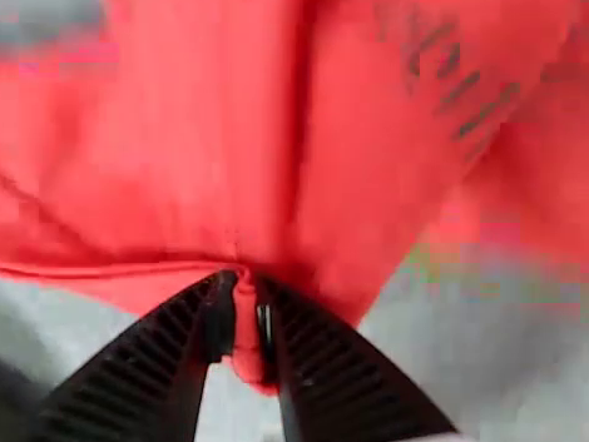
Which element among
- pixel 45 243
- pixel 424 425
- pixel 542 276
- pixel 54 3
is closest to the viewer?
pixel 424 425

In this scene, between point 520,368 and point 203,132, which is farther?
point 520,368

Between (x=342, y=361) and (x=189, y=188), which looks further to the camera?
(x=189, y=188)

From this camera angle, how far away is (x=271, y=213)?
0.517 feet

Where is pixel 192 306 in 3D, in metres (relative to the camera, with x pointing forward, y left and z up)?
(0.121, 0.022, -0.018)

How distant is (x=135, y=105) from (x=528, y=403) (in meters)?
0.213

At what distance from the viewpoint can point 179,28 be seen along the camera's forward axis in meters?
0.142

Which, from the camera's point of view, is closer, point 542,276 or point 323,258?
point 323,258

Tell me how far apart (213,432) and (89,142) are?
0.152 m

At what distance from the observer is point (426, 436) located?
8.3 centimetres

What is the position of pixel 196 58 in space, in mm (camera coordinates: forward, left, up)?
(145, 25, 42)

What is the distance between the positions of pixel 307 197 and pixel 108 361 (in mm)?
77

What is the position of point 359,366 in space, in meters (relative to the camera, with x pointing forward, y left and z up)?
(0.100, -0.011, -0.025)

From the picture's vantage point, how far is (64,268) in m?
0.172

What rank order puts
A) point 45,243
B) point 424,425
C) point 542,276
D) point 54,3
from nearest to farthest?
1. point 424,425
2. point 54,3
3. point 45,243
4. point 542,276

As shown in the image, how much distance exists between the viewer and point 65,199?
16.7cm

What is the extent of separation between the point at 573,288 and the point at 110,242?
0.167m

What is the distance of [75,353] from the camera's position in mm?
218

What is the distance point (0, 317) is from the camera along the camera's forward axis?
0.671ft

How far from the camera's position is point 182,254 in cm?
17.3

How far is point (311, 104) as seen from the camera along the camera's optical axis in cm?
15.0
